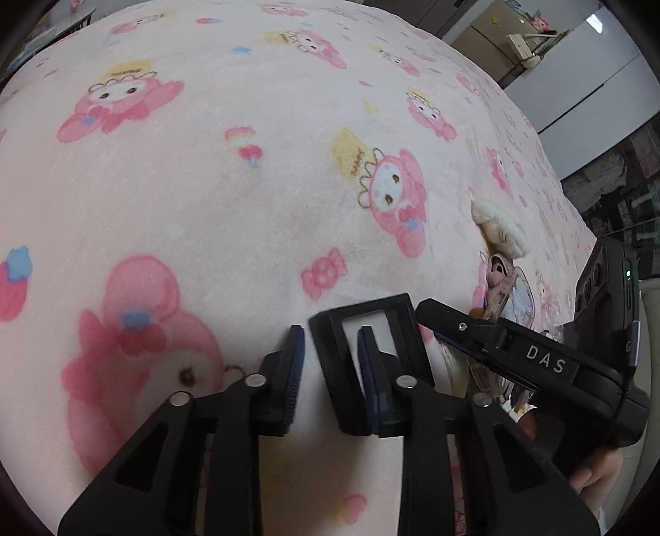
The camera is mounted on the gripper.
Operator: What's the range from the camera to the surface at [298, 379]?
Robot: Somewhere near 9.4 cm.
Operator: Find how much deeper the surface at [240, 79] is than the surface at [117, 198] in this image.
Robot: By about 5.9 cm.
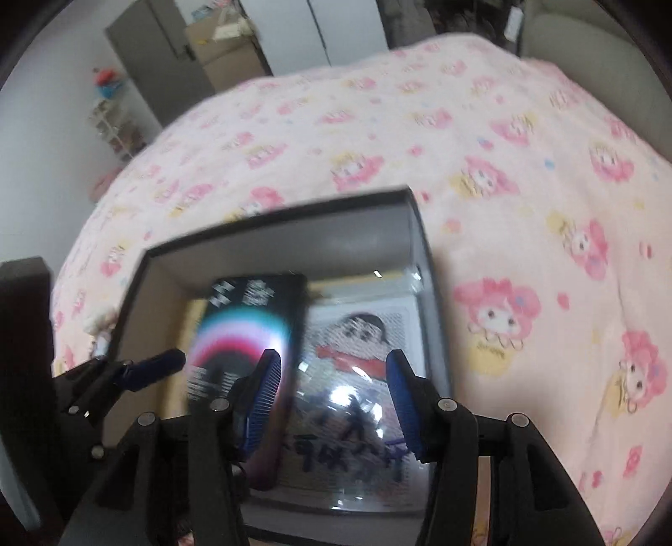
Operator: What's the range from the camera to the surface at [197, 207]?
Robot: Somewhere near 42.1 cm.
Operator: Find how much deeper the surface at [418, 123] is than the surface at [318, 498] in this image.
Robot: By about 24.3 cm.
